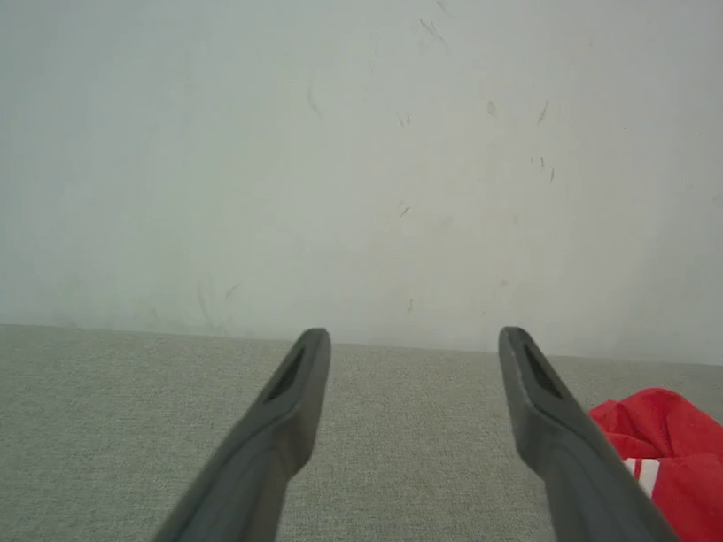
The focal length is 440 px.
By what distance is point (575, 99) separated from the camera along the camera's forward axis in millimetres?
490

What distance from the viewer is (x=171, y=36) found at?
1.514 feet

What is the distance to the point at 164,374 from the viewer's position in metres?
0.375

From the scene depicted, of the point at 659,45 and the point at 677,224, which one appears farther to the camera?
the point at 677,224

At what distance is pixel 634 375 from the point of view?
1.477 ft

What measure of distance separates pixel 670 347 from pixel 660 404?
0.453m

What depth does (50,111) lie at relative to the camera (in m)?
0.486

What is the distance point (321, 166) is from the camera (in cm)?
51.6

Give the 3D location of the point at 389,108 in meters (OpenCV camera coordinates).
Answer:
(0.031, -0.181, 0.492)

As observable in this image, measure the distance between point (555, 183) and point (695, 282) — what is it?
0.975 ft

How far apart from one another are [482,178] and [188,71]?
1.107ft

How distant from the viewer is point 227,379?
14.74 inches

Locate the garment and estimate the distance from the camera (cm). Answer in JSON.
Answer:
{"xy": [708, 483], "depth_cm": 22.4}

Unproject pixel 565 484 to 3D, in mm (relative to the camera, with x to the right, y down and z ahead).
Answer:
(32, 34, 65)

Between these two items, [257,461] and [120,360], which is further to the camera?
[120,360]

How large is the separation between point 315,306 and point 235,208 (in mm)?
156

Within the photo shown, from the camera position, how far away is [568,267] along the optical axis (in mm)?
578

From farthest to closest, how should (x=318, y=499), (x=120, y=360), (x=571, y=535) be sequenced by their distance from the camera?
(x=120, y=360) > (x=318, y=499) > (x=571, y=535)
